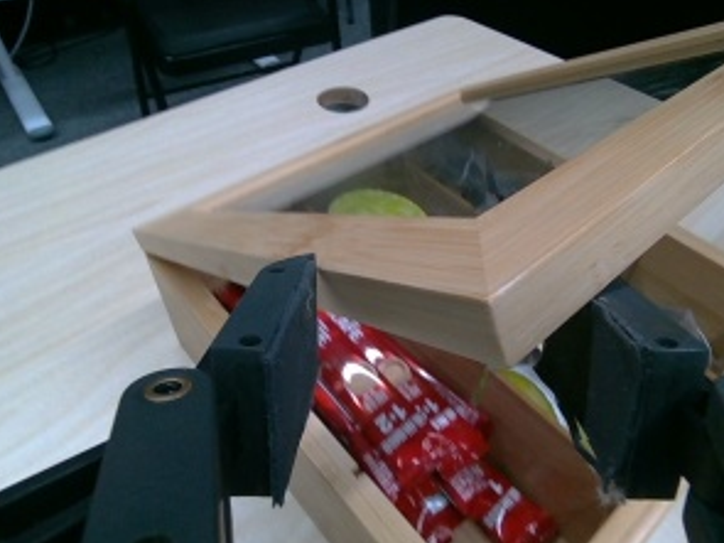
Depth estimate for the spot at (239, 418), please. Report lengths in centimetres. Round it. 7 cm
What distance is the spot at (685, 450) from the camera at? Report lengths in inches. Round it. 3 in
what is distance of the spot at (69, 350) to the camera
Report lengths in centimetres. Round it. 31 cm
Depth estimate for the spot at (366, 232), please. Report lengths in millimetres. 128 mm
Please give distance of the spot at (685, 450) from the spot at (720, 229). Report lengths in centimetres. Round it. 39 cm
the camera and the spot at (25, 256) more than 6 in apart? yep
